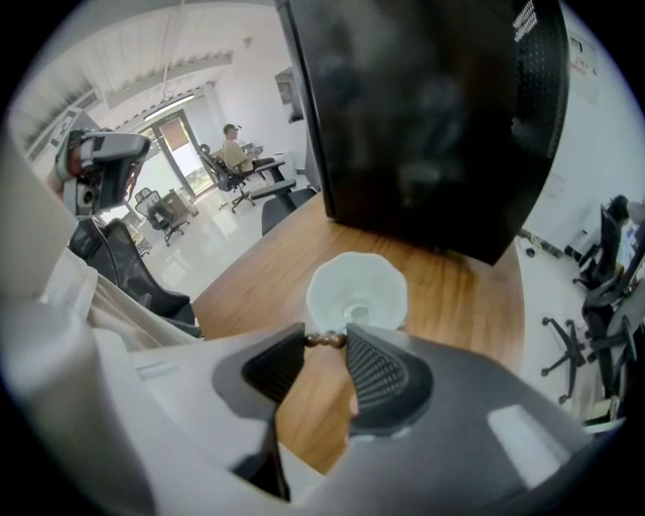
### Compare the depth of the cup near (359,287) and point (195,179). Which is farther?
point (195,179)

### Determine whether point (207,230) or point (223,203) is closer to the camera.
point (207,230)

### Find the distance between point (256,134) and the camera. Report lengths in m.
2.64

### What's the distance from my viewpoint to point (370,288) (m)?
0.18

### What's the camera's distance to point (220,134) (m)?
3.00

